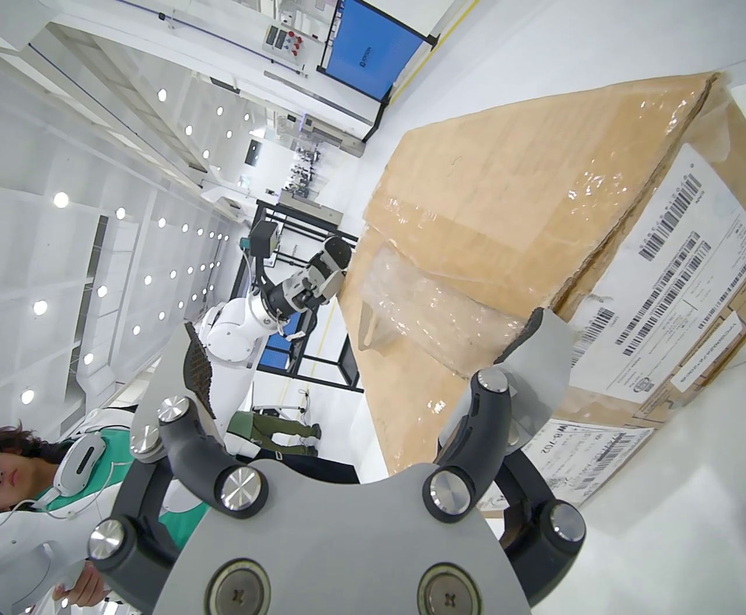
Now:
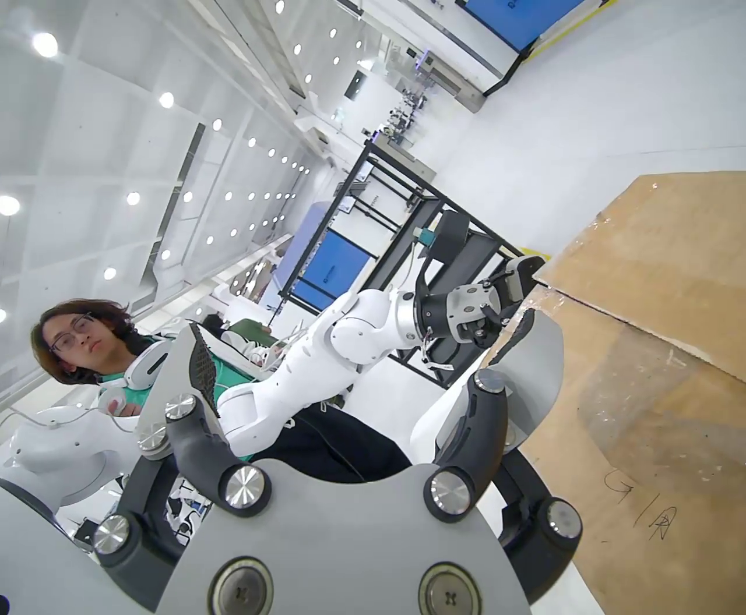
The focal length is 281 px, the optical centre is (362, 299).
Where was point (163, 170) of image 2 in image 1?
[69, 270]
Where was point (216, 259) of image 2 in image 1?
[148, 348]
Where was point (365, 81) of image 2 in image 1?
[261, 147]
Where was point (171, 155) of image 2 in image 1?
[74, 254]
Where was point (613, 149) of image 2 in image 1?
hidden
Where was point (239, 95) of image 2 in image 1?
[138, 181]
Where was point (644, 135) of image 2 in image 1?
hidden
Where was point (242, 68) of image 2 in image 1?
[136, 156]
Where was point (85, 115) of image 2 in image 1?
out of view
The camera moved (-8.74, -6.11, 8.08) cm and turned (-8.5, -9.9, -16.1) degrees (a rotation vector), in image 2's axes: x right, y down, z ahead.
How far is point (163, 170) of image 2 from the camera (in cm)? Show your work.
Match in image 1: (69, 270)
Lens distortion: too large to triangulate
Estimated depth: about 337.4 cm
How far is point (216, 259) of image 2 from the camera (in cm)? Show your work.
Match in image 1: (148, 348)
Lens distortion: small
Without the rotation = (148, 348) rotated by (8.5, 9.9, 16.1) degrees = (217, 255)
Disparity in y = 255 - 259 = -4 px, too small to triangulate
Estimated depth: about 511.9 cm
